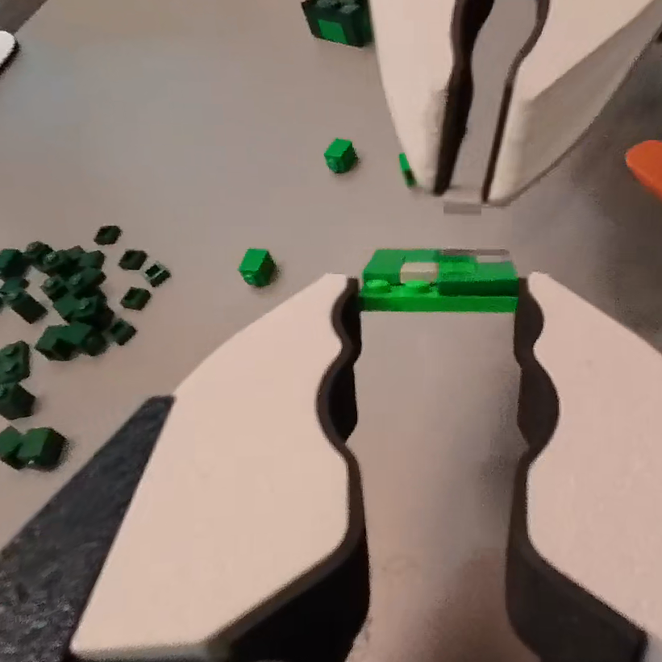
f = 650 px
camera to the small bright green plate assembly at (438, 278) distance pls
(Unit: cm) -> Around 12.9 cm
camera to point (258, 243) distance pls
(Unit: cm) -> Around 24.9 cm
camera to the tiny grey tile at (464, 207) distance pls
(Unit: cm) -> Around 13.6 cm
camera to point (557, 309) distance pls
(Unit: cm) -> Around 10.9 cm
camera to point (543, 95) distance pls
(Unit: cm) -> Around 11.4 cm
